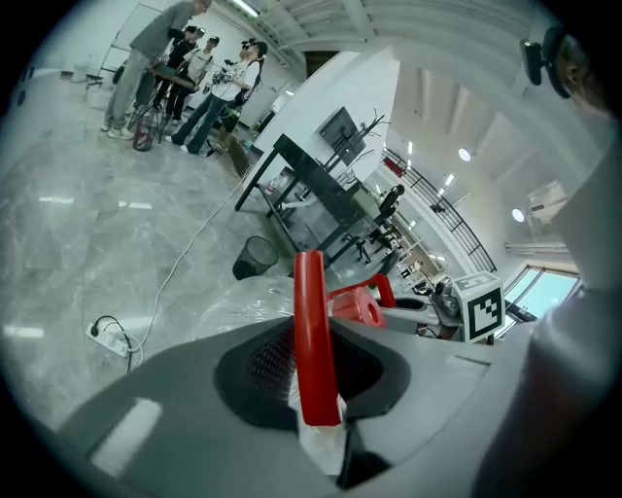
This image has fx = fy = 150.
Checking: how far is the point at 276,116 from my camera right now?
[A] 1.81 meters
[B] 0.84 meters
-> A
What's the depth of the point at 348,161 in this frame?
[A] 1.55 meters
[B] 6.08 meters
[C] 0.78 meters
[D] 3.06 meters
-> D
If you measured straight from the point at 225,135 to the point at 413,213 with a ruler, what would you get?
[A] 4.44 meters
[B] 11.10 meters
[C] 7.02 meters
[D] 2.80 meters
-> C
